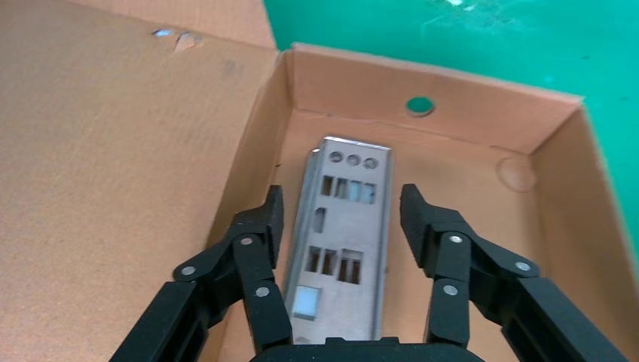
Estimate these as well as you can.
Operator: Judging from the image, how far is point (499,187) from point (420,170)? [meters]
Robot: Close to 0.057 m.
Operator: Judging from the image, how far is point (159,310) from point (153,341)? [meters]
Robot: Close to 0.011 m.
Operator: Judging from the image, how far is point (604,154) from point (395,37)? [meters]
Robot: Close to 0.193 m.
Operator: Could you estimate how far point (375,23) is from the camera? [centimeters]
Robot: The camera is 30.3 cm from point (375,23).
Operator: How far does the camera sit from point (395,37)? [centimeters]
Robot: About 29.8 cm from the camera.
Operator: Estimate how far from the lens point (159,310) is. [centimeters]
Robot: Approximately 8.8 cm.
